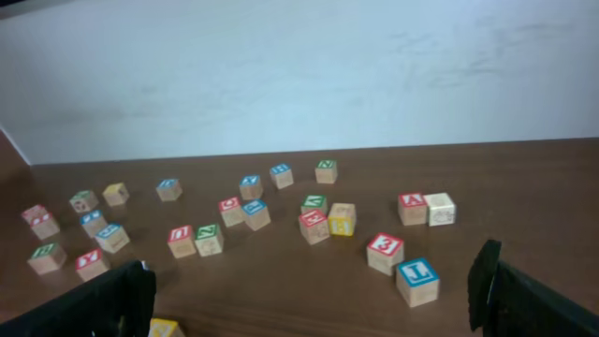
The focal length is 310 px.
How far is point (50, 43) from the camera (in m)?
0.68
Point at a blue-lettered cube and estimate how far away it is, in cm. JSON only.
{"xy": [256, 215], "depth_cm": 44.6}
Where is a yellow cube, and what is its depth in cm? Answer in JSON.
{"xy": [342, 214], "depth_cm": 40.3}
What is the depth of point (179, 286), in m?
0.38
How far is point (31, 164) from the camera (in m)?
0.90
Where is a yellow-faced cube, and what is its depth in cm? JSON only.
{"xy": [115, 193], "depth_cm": 58.5}
